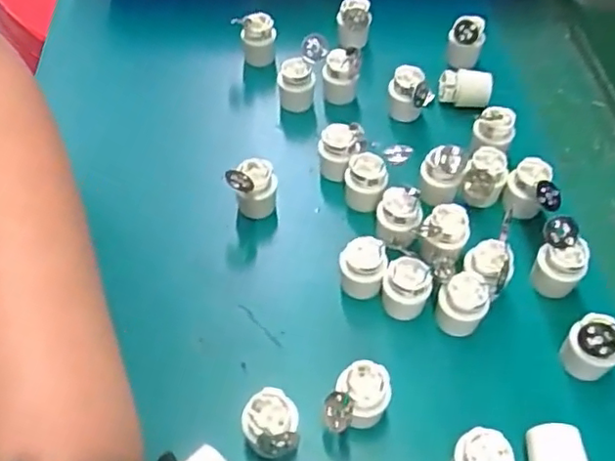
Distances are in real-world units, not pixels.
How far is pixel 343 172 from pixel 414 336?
0.092 m

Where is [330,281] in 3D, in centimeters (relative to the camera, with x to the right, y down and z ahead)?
(1.1, 2.5, 29.9)

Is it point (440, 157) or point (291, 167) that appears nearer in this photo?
point (440, 157)

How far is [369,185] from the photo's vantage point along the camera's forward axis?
30.8cm

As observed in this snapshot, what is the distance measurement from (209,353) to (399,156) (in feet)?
0.444

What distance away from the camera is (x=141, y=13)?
0.444m

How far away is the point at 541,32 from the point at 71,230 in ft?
1.121

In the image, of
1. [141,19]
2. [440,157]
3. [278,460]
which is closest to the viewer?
[278,460]

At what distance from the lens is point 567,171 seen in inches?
13.65

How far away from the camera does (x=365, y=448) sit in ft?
0.854

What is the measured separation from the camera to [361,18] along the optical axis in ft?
1.254

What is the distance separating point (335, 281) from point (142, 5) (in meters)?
0.272

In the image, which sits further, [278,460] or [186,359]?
[186,359]

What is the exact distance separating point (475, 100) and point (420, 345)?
16.2 cm

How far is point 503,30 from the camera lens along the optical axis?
419 millimetres

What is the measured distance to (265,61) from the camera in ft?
1.276

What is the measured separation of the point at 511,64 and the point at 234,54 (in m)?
0.179

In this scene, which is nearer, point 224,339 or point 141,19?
point 224,339

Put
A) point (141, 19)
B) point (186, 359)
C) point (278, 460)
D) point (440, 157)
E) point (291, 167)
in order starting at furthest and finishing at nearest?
point (141, 19), point (291, 167), point (440, 157), point (186, 359), point (278, 460)

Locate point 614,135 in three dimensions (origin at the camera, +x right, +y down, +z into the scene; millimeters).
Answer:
(182, -57, 370)

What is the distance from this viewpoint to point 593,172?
0.347m

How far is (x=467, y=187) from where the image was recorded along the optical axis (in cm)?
31.1

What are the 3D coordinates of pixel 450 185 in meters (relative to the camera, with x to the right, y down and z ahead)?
(0.072, -0.023, 0.312)
